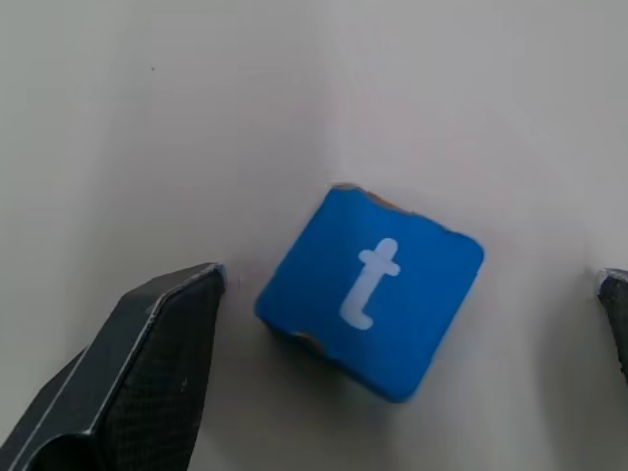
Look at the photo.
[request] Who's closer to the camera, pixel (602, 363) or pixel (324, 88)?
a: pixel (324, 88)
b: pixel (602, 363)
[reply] b: pixel (602, 363)
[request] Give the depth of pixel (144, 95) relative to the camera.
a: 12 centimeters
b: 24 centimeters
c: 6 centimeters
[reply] a: 12 centimeters
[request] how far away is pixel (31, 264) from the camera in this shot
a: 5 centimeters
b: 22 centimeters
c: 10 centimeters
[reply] c: 10 centimeters
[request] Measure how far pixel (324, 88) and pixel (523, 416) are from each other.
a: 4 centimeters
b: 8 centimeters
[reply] b: 8 centimeters
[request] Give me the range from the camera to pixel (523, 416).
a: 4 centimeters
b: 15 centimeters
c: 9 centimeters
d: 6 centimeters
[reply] c: 9 centimeters
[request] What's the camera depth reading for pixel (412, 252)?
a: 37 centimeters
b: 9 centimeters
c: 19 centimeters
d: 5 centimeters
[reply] b: 9 centimeters
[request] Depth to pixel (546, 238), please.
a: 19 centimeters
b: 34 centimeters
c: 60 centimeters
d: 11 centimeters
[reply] d: 11 centimeters
